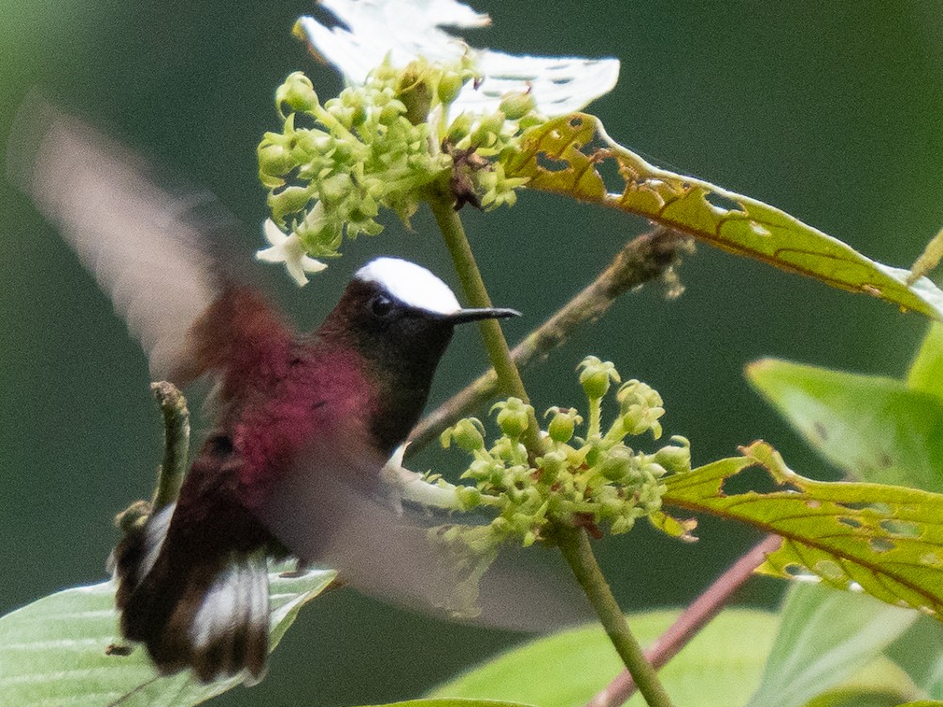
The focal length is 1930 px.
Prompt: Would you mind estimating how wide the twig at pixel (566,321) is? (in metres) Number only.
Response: 0.004

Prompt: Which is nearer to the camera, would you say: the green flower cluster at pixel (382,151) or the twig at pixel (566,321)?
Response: green flower cluster

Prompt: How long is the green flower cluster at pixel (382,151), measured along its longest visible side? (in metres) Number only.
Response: 0.035

